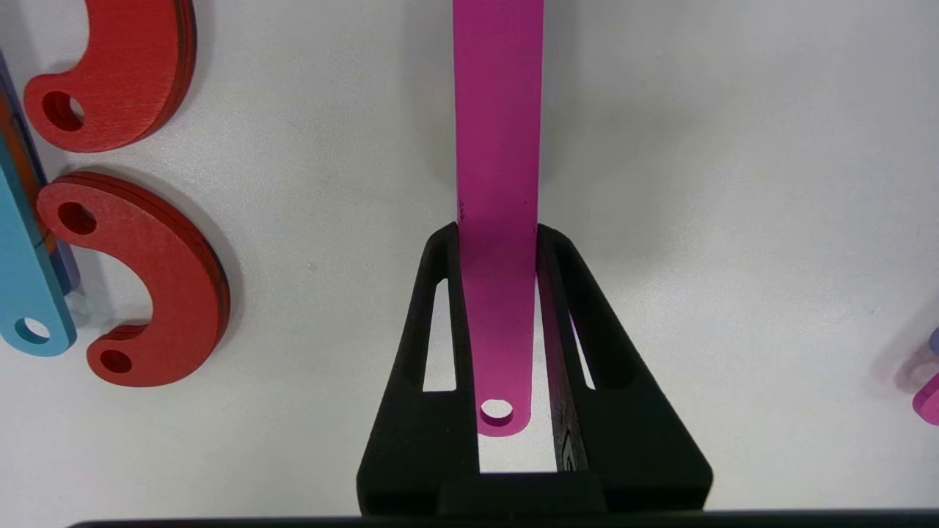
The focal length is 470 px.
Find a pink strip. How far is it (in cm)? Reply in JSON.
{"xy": [497, 24], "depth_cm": 9.5}
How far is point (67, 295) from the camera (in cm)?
14.8
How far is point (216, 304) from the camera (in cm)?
14.2
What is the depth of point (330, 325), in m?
0.153
